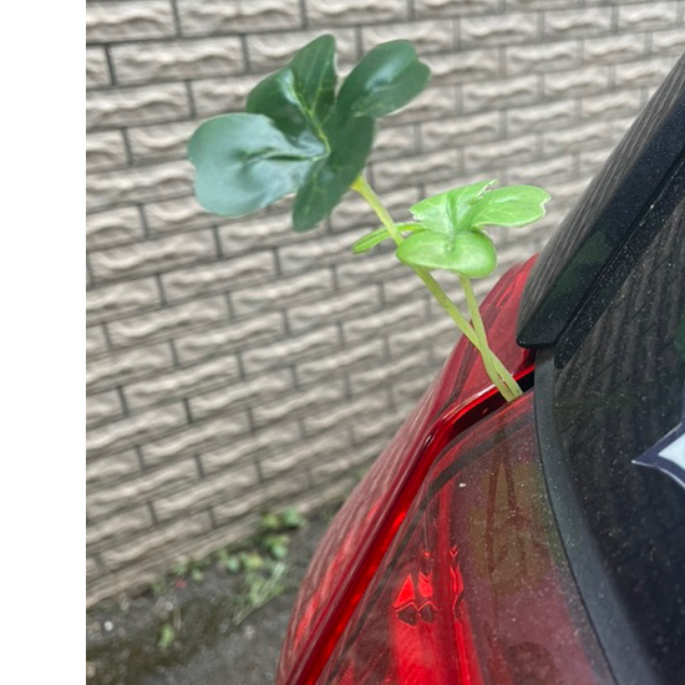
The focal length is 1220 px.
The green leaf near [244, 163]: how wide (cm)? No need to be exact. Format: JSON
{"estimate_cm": 4}
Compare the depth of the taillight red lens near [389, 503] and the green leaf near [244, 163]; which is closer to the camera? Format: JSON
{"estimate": "green leaf"}
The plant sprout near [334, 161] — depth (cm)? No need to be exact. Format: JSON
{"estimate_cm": 43}
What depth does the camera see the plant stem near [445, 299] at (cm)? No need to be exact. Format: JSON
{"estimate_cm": 46}
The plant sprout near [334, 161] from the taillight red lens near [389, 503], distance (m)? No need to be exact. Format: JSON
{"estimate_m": 0.14}
